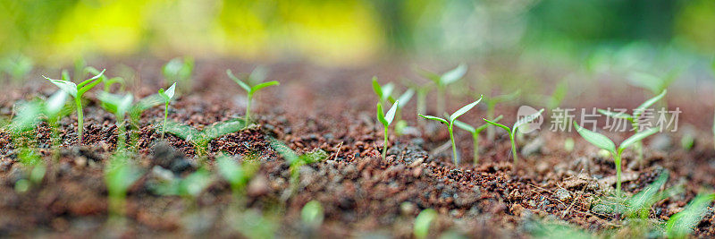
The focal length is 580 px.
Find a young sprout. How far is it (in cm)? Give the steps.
Location: (612, 146)
Edges: (576, 131), (657, 132)
Apparent size = √((657 − 576)² + (132 − 131)²) = 81 px
Physical size ≈ 3.5 cm
Distance = focal length × physical size ÷ apparent size = 580 × 3.5 ÷ 81 = 25.1 cm
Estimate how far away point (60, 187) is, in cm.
20.1
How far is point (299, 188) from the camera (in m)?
0.227
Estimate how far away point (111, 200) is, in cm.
19.8
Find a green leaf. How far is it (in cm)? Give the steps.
Location: (596, 139)
Edges: (574, 126), (615, 149)
Apparent size = √((615 − 574)² + (149 − 126)²) = 47 px
Physical size ≈ 2.1 cm
Distance = focal length × physical size ÷ apparent size = 580 × 2.1 ÷ 47 = 25.9 cm
